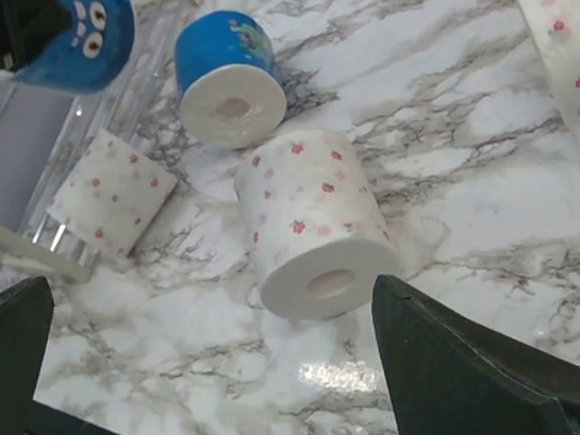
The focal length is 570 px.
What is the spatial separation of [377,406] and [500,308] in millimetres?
114

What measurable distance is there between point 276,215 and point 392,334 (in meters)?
0.295

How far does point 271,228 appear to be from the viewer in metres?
0.426

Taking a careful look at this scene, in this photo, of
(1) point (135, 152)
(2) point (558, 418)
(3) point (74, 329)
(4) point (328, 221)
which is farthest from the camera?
(3) point (74, 329)

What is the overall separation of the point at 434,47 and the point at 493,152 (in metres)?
0.142

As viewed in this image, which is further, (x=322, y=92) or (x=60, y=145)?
(x=60, y=145)

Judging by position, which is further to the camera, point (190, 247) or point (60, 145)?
point (60, 145)

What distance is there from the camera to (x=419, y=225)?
48.0 centimetres

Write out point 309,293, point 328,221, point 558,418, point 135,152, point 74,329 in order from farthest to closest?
point 74,329 > point 135,152 > point 309,293 > point 328,221 > point 558,418

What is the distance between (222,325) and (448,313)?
449 mm

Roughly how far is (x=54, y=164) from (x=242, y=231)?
45.8 cm

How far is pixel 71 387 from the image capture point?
0.627 m

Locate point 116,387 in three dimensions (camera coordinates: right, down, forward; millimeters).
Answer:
(-184, 181, 589)

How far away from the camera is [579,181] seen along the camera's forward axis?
0.426 metres

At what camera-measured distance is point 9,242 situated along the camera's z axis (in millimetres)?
614

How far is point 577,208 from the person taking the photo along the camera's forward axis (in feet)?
1.372

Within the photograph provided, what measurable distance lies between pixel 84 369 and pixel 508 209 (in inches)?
18.59

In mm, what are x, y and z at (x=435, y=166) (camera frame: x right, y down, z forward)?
(122, -43, 496)

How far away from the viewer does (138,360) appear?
58.8cm

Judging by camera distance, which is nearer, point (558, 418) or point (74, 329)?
point (558, 418)

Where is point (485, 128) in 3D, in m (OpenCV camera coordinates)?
(0.160, -0.074, 0.488)

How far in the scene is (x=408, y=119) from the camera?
53.6 cm

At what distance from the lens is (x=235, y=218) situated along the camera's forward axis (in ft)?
1.973
